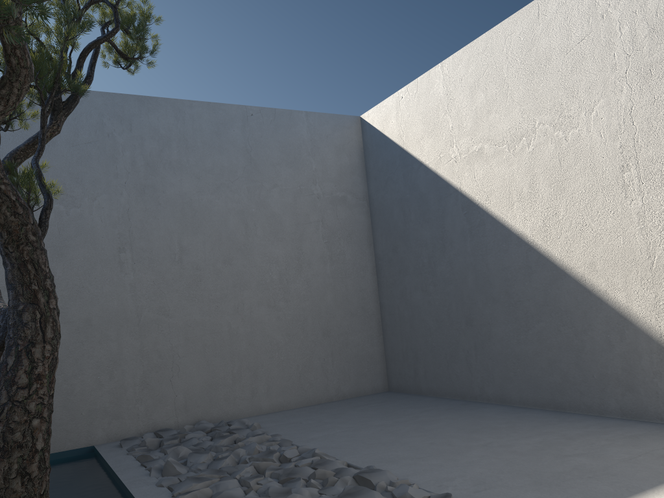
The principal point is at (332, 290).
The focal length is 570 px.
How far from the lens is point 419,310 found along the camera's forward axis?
5.12m

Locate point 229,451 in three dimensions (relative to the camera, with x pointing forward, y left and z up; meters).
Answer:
(3.63, 0.65, -1.02)

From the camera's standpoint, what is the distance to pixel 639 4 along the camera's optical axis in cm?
321

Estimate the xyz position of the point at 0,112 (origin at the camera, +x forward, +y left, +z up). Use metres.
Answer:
(1.52, 0.88, 0.47)

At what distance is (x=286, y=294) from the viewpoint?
17.1 feet

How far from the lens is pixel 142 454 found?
12.4 feet

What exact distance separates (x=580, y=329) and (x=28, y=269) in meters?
3.22

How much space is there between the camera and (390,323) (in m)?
5.53

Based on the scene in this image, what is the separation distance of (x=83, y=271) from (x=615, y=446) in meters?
3.77

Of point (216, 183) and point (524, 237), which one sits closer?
point (524, 237)

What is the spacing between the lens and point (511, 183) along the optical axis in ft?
13.5

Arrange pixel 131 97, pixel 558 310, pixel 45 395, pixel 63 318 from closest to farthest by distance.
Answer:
pixel 45 395 < pixel 558 310 < pixel 63 318 < pixel 131 97

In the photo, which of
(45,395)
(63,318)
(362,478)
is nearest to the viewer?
(45,395)

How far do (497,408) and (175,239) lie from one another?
287cm

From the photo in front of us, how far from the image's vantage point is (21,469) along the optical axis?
146 cm

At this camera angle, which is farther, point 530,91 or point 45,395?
point 530,91

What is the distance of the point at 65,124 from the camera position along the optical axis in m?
4.42

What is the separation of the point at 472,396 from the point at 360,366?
1.25m

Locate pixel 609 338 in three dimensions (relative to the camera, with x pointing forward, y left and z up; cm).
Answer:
(351, -170, -30)

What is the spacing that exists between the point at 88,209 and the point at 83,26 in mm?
2765

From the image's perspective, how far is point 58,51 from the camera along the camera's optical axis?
1969 millimetres

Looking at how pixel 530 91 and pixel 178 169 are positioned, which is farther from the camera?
pixel 178 169

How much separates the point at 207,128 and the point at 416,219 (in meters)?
1.99
